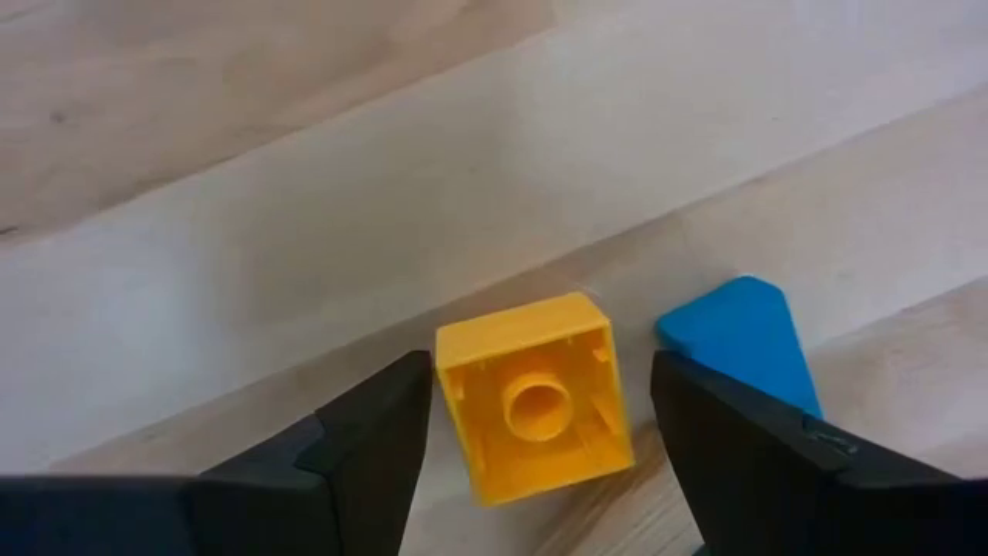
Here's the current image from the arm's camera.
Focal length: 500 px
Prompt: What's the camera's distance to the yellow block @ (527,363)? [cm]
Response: about 9.6 centimetres

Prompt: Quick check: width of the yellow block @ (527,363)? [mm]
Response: about 32 millimetres

